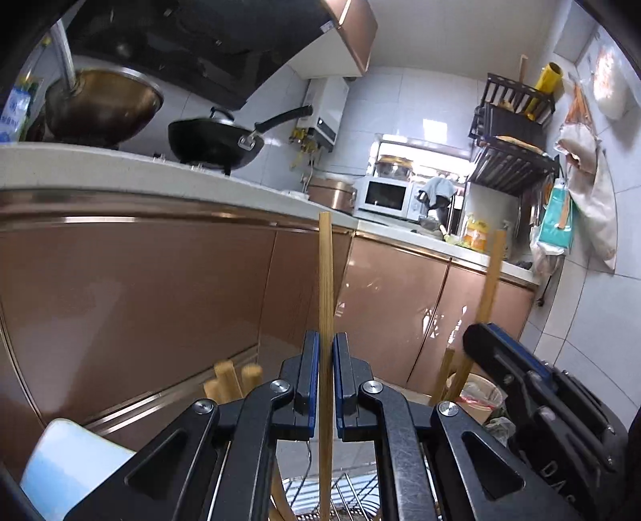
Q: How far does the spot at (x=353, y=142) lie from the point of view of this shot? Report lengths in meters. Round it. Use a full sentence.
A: The distance between the lens and the spot at (x=353, y=142) is 1.57 m.
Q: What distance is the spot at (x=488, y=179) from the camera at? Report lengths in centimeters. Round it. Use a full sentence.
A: The depth of the spot at (x=488, y=179) is 114 cm.
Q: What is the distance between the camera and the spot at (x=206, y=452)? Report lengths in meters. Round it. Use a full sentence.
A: The estimated depth of the spot at (x=206, y=452) from the camera is 0.05 m.
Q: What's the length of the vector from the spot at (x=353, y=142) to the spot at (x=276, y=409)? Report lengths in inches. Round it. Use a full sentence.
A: The distance separating the spot at (x=353, y=142) and the spot at (x=276, y=409) is roughly 71 in.
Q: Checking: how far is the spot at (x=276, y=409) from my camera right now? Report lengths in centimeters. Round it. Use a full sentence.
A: The estimated depth of the spot at (x=276, y=409) from the camera is 7 cm.
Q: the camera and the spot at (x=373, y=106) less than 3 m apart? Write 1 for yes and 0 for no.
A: 1
